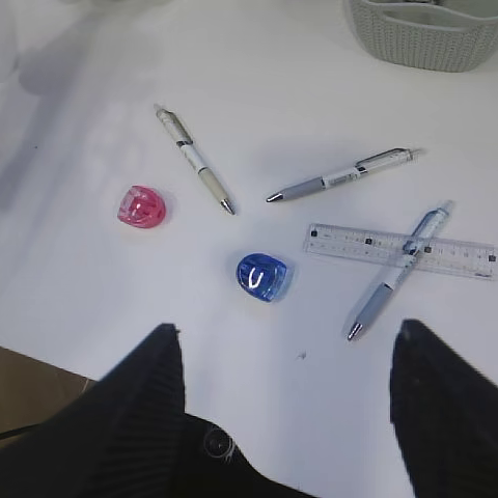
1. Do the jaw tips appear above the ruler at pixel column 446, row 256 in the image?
No.
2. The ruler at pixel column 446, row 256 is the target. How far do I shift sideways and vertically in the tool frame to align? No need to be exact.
0.14 m right / 0.12 m down.
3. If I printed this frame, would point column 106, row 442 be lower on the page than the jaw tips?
Yes.
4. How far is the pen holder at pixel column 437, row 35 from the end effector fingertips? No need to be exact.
0.38 m.
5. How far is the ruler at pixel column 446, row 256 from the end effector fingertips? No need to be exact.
0.33 m.
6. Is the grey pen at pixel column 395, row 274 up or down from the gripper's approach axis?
Down.
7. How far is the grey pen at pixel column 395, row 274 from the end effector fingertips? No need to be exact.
0.32 m.
